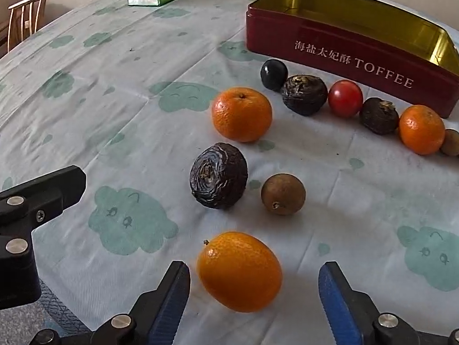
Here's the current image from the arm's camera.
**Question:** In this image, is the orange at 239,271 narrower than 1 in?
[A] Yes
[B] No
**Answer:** [B]

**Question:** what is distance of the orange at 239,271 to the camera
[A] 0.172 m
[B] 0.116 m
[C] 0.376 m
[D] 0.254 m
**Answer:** [B]

